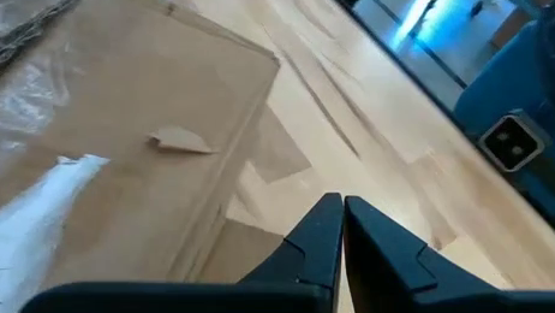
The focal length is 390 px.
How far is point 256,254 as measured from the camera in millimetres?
236

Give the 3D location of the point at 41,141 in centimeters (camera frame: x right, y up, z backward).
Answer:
(-13.8, 0.9, -23.6)

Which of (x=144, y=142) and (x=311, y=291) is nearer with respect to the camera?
(x=311, y=291)

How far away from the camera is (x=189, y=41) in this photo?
0.333 metres

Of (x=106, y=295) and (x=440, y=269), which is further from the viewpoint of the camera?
(x=440, y=269)

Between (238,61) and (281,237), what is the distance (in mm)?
162

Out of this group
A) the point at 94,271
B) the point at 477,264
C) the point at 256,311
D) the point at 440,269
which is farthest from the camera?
the point at 477,264

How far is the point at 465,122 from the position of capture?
40.8 cm

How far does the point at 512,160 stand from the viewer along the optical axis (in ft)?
1.183

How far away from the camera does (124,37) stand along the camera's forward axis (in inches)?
12.28

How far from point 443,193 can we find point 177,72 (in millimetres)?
241

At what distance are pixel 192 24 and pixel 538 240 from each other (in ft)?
1.188

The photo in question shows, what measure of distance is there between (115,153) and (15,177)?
0.052 metres

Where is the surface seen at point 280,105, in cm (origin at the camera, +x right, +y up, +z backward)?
(0.3, 4.2, -31.9)

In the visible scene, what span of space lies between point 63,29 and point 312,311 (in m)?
0.327

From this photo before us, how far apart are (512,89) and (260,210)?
11.79 inches

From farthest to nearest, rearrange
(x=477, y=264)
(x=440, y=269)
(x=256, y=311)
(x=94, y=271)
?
(x=477, y=264), (x=94, y=271), (x=440, y=269), (x=256, y=311)

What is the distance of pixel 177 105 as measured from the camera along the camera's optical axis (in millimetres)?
286

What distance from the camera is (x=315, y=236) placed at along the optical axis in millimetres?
76

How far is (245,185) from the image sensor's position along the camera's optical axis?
0.859ft

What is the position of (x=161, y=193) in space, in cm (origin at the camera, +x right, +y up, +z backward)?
(-6.9, -2.2, -24.0)

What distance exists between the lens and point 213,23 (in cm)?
35.9

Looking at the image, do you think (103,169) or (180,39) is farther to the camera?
(180,39)
